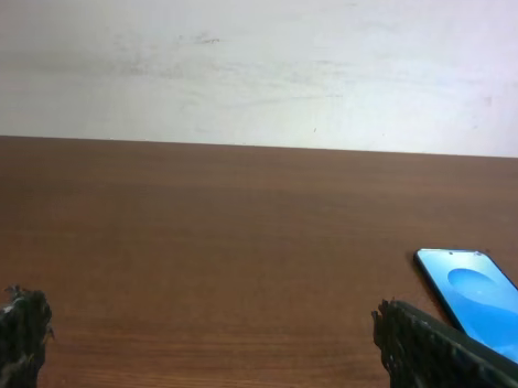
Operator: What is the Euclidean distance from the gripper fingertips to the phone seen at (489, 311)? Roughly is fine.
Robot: 33 centimetres.
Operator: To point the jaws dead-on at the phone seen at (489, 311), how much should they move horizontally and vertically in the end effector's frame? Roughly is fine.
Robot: Right: 24 centimetres and down: 16 centimetres.
